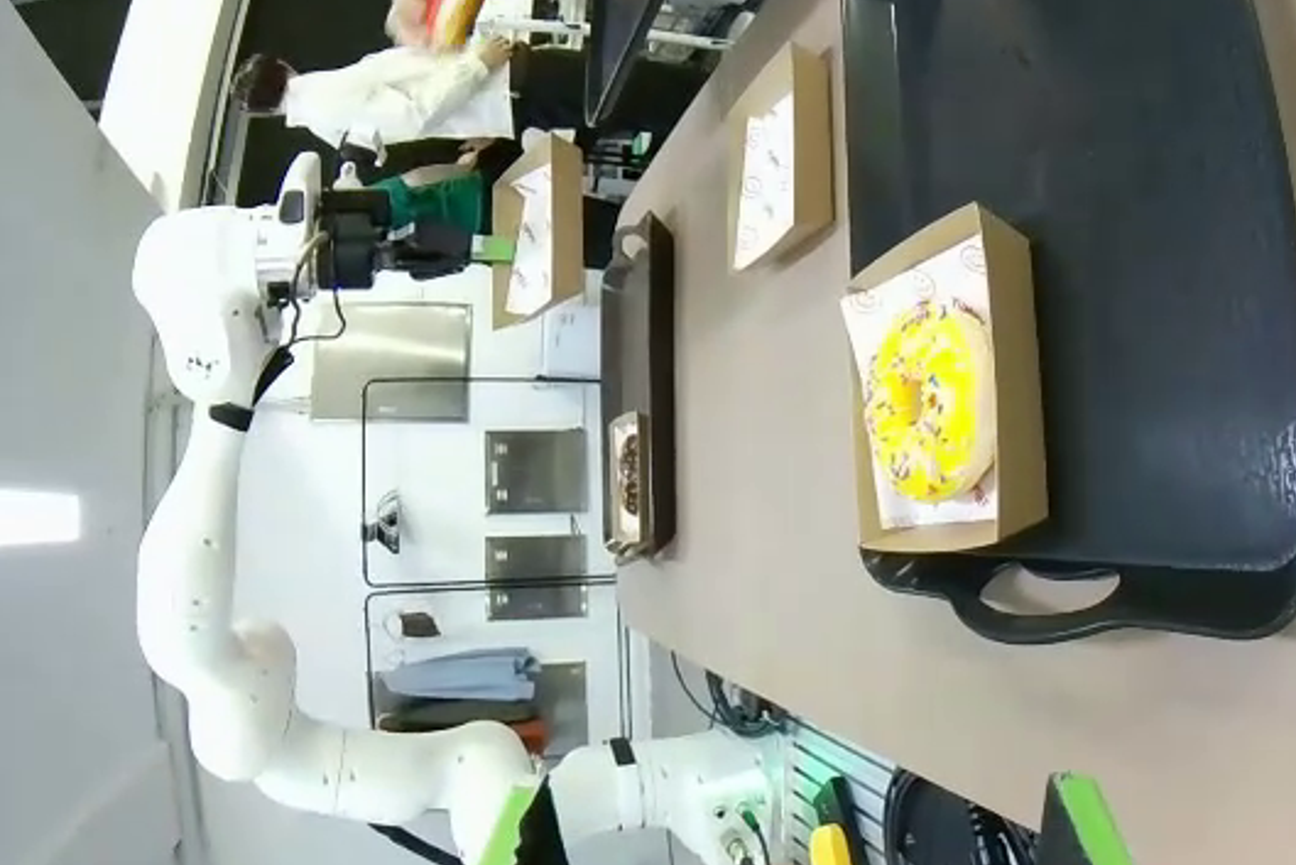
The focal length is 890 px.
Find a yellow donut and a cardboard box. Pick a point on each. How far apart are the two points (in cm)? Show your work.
Yellow donut: at (934, 373), depth ≈ 39.6 cm
Cardboard box: at (547, 263), depth ≈ 66.0 cm
Difference in the image plane ≈ 29.5 cm
Depth difference = 66.0 - 39.6 = 26.4 cm
Total distance = √(difference in the image plane² + depth difference²) = √(29.5² + 26.4²) = 39.6 cm
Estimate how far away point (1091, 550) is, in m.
0.347
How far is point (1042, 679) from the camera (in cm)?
38.7
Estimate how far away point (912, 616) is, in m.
0.496
